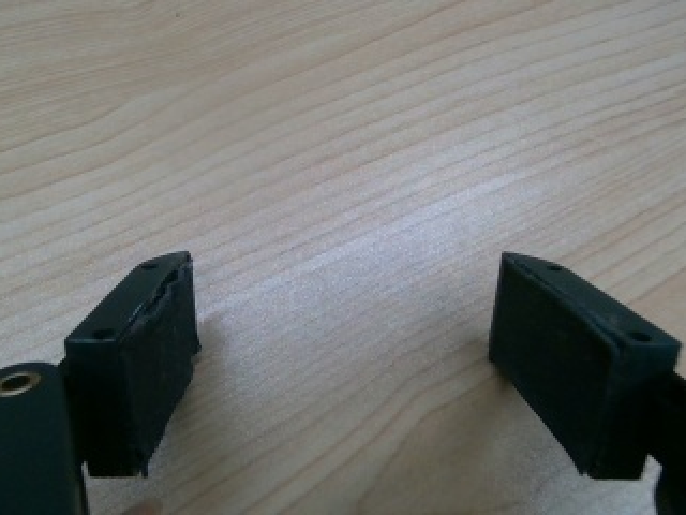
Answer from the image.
Tell me how far into the scene the spot at column 196, row 54 sits, measured from the camera. I need it in mm. Return JSON.
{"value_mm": 152}
Taking the spot at column 209, row 376 as the reference, how far behind it is the spot at column 337, row 31 in depth? I need it in mm. Return JSON.
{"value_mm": 62}
Please verify whether the lens is less than 200 mm from the spot at column 1, row 277. Return JSON.
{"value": true}
